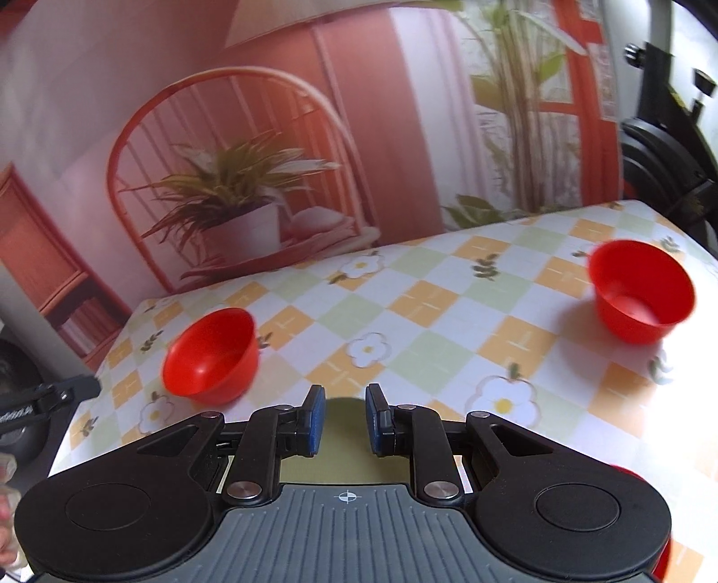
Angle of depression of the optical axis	37 degrees
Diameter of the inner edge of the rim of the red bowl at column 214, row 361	0.106 m
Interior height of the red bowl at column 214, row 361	0.048 m
